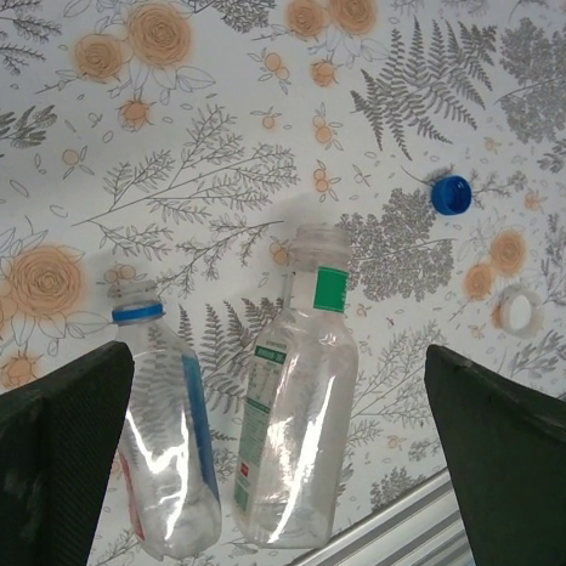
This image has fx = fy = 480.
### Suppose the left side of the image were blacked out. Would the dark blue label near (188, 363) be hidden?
yes

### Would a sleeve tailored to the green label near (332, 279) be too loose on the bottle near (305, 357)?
no

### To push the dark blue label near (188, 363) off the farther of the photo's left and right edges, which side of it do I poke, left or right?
left

